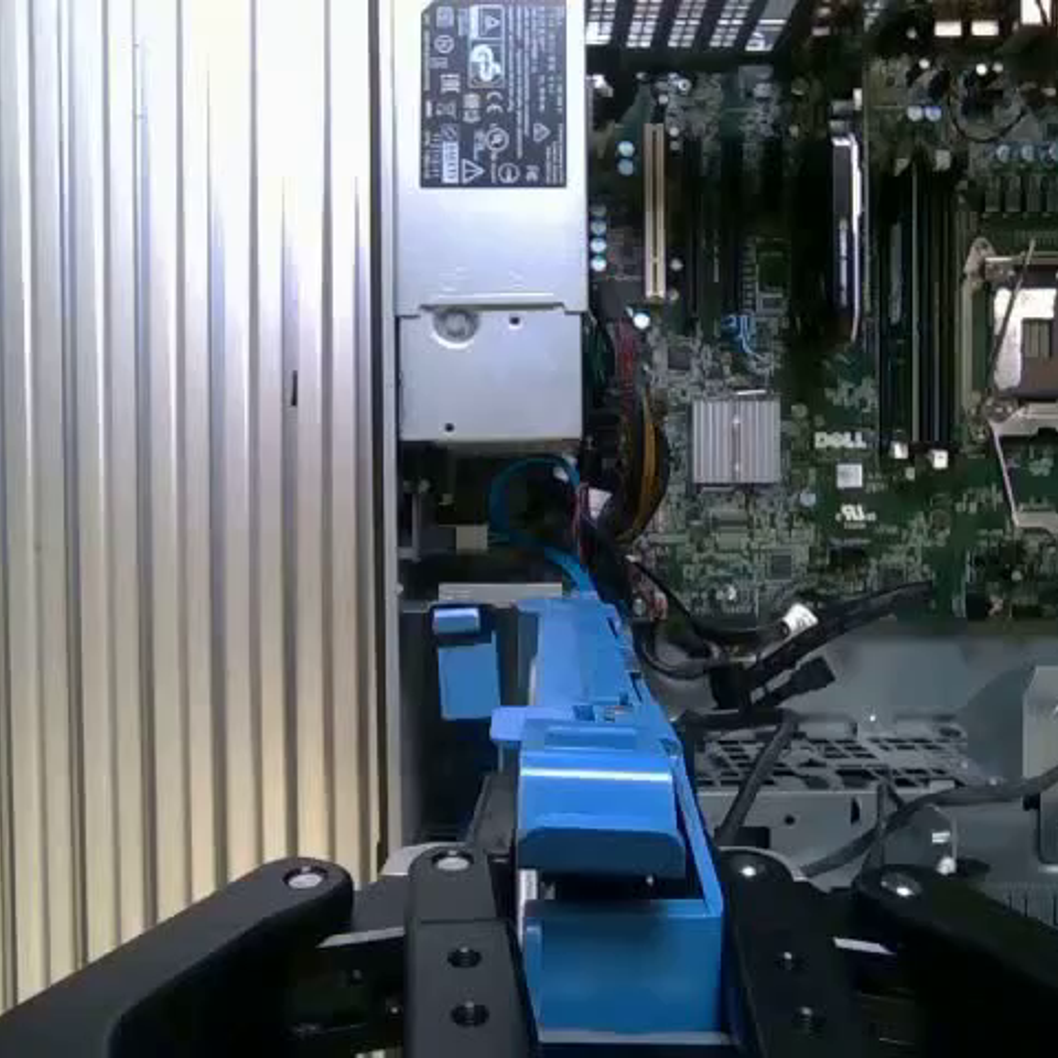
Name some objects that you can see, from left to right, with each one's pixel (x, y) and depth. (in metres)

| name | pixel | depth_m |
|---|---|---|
| blue cable | [569, 565] | 0.361 |
| black cable | [602, 556] | 0.383 |
| black cable | [644, 640] | 0.442 |
| black cable | [721, 633] | 0.440 |
| black cable | [774, 748] | 0.266 |
| black cable | [869, 609] | 0.304 |
| black cable | [887, 792] | 0.356 |

